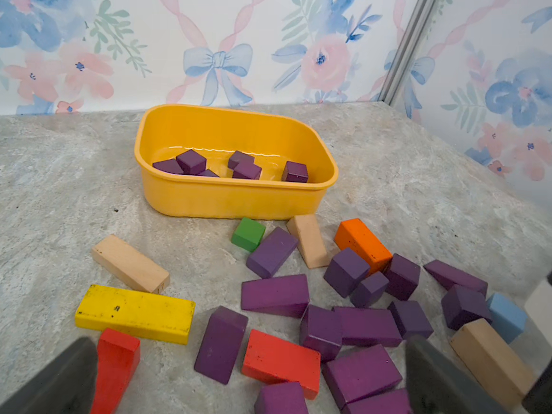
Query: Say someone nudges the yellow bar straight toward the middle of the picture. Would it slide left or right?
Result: right
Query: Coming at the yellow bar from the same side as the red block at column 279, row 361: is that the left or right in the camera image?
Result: right
